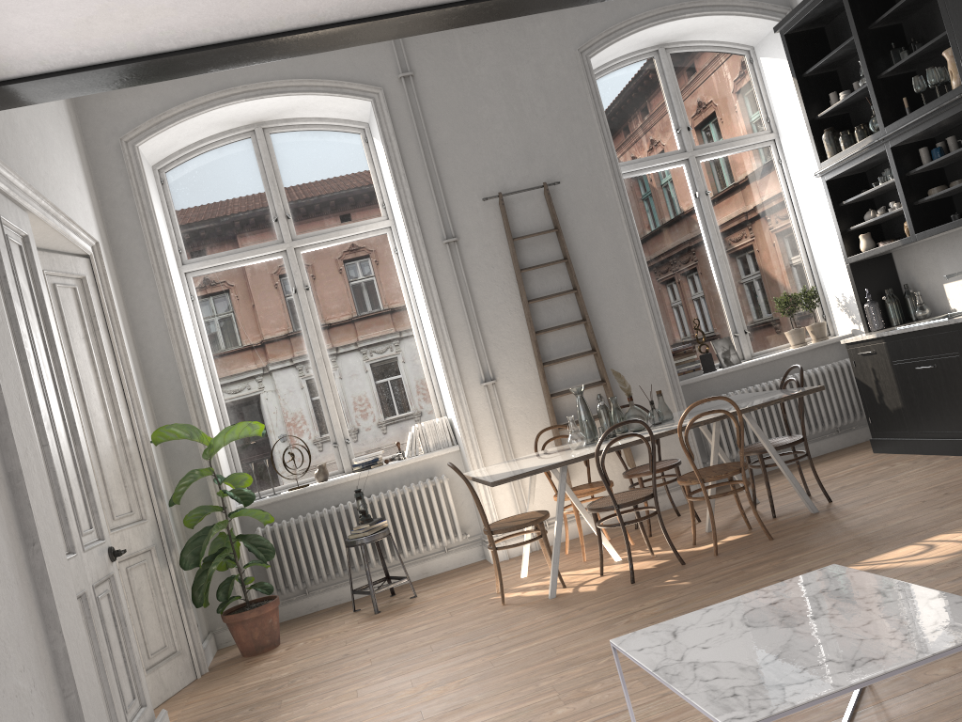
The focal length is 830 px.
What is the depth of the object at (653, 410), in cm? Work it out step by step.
Edge pixels: (640, 385), (655, 425)
True size ≈ 28.6 cm
Apparent size = √((655 - 640)² + (425 - 385)²) = 43 px
Distance = focal length · true size / apparent size = 830 · 28.6 / 43 = 552.0 cm
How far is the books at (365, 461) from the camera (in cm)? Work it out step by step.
Edge pixels: (352, 464), (382, 458)
True size ≈ 24.3 cm
Apparent size = √((382 - 352)² + (464 - 458)²) = 31 px
Distance = focal length · true size / apparent size = 830 · 24.3 / 31 = 650.6 cm
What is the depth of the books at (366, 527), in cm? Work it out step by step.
Edge pixels: (350, 534), (388, 524)
True size ≈ 28.7 cm
Apparent size = √((388 - 350)² + (534 - 524)²) = 39 px
Distance = focal length · true size / apparent size = 830 · 28.7 / 39 = 610.8 cm
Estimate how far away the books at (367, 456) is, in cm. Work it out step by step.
Edge pixels: (352, 459), (383, 453)
True size ≈ 24.8 cm
Apparent size = √((383 - 352)² + (459 - 453)²) = 32 px
Distance = focal length · true size / apparent size = 830 · 24.8 / 32 = 643.2 cm
